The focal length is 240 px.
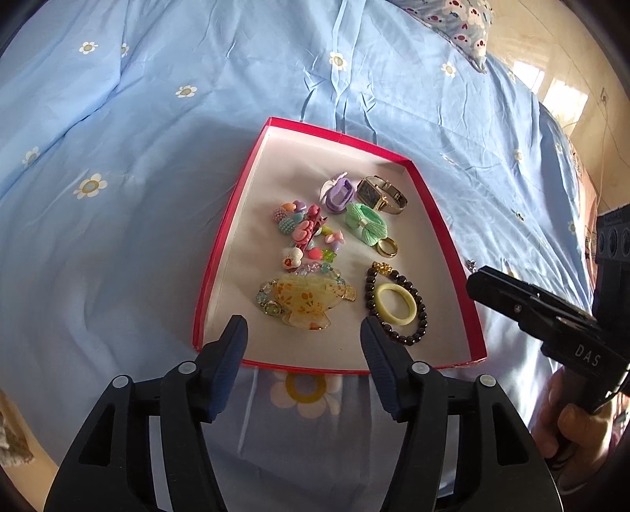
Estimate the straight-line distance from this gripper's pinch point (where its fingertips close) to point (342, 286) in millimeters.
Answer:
33

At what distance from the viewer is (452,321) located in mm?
185

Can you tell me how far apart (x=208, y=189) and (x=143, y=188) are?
82 mm

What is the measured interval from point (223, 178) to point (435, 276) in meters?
0.25

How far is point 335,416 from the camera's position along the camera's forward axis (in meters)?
0.13

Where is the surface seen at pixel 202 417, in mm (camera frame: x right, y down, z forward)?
(-33, 52, 63)

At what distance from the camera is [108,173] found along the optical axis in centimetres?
22.1

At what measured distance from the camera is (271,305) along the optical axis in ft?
0.50

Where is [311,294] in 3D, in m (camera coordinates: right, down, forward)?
(0.005, 0.020, 0.140)

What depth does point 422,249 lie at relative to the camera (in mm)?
235

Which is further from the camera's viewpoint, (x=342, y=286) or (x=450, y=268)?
(x=450, y=268)

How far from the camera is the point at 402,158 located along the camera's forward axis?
0.31m

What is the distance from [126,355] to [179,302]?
60 mm

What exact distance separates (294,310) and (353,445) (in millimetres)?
95

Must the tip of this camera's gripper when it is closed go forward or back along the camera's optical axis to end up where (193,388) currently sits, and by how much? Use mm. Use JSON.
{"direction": "back", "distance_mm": 62}

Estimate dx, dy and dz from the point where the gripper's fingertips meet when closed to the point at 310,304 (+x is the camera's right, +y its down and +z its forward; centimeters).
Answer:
(0.4, -0.8, 0.9)

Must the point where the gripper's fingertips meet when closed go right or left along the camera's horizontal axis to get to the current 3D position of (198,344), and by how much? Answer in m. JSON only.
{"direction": "left", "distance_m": 0.053}

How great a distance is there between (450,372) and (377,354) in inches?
4.83

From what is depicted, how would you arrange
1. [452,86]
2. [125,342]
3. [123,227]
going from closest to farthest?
[125,342] < [123,227] < [452,86]

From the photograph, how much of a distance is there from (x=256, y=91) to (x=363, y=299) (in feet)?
1.49

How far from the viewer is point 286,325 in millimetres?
153

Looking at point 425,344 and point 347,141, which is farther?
point 347,141

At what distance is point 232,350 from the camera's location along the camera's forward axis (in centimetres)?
9.2

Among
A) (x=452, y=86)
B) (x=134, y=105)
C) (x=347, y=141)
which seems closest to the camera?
(x=347, y=141)

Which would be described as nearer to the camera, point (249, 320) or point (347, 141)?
point (249, 320)

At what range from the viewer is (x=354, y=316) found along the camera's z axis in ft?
0.56

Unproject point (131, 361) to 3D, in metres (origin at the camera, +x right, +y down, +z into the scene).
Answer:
(-0.121, 0.072, 0.128)
